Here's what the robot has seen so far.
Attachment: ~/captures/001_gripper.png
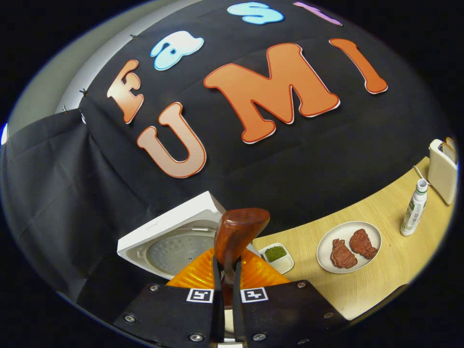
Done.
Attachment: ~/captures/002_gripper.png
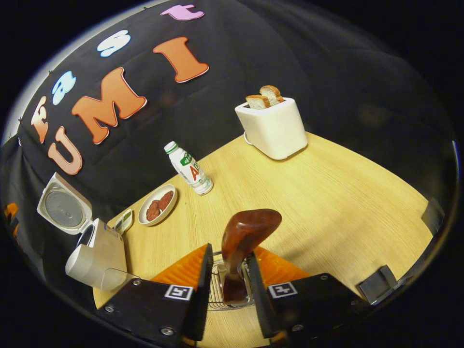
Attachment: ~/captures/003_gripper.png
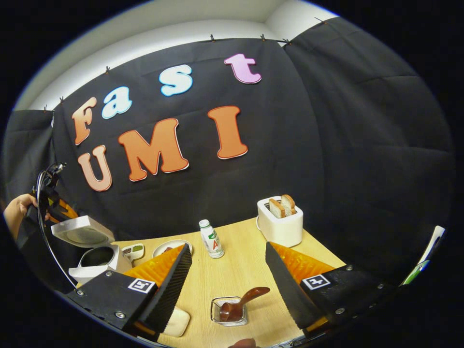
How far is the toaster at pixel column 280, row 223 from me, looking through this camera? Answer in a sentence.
It's 0.460 m away.

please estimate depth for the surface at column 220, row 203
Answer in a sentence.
Its depth is about 0.856 m.

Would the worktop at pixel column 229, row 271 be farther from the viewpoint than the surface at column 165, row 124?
No.

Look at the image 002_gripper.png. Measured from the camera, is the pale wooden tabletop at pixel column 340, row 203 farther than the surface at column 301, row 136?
No.

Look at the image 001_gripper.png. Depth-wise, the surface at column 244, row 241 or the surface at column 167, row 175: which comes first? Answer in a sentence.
The surface at column 244, row 241 is nearer the lens.

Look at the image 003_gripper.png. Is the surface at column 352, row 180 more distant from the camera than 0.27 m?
Yes.

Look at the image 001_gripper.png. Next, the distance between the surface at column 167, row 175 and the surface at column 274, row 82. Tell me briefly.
Straight line: 0.577 m.

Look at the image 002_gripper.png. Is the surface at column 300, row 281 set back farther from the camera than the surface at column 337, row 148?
No.

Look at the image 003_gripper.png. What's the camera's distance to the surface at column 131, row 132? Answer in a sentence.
That's 0.686 m.

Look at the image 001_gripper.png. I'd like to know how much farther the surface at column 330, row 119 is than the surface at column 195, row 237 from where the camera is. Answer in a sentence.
I'd say 0.207 m.

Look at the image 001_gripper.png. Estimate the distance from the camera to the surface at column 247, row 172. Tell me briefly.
About 0.558 m.

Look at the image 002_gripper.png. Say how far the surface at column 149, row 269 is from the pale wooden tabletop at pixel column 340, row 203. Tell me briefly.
About 0.477 m, straight-line.

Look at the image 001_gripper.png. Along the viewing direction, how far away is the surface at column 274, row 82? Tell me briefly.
Roughly 0.395 m.

